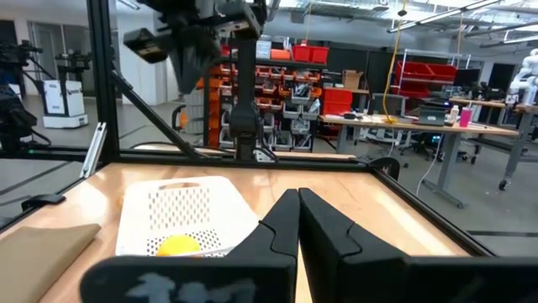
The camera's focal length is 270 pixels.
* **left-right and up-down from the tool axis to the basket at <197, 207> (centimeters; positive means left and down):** (+13.0, +18.3)
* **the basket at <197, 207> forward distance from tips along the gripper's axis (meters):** 0.286
